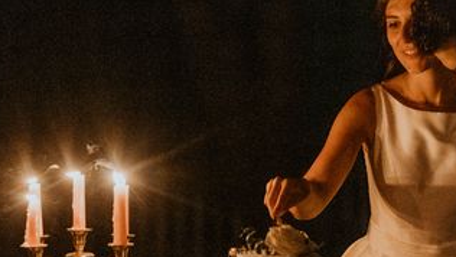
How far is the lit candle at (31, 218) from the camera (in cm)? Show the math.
Endpoints: (35, 194), (30, 248)
True size ≈ 15.6 cm
Size in the image = sqrt((35 - 30)^2 + (248 - 194)^2) = 54 px
Focal length ≈ 1060 px
Depth = focal length * true size / size in the image = 1060 * 15.6 / 54 = 306.2 cm
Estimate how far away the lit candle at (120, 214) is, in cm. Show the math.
Endpoints: (121, 172), (120, 247)
True size ≈ 21.8 cm
Size in the image = sqrt((121 - 120)^2 + (247 - 172)^2) = 75 px
Depth = focal length * true size / size in the image = 1060 * 21.8 / 75 = 308.1 cm
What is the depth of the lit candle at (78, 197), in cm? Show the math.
Endpoints: (76, 170), (80, 230)
True size ≈ 17.8 cm
Size in the image = sqrt((80 - 76)^2 + (230 - 170)^2) = 60 px
Depth = focal length * true size / size in the image = 1060 * 17.8 / 60 = 314.5 cm
